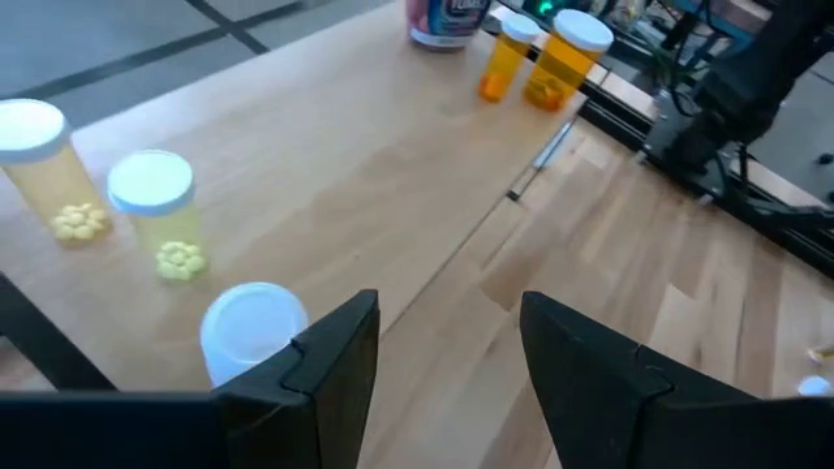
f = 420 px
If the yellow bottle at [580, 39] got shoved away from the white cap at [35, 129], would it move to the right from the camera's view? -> Yes
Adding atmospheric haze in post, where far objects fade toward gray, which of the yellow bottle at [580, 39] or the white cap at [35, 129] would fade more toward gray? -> The yellow bottle
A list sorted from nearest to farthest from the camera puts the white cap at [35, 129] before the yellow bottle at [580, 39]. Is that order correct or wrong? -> Correct
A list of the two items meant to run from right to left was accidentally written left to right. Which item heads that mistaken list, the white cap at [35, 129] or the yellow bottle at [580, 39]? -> The white cap
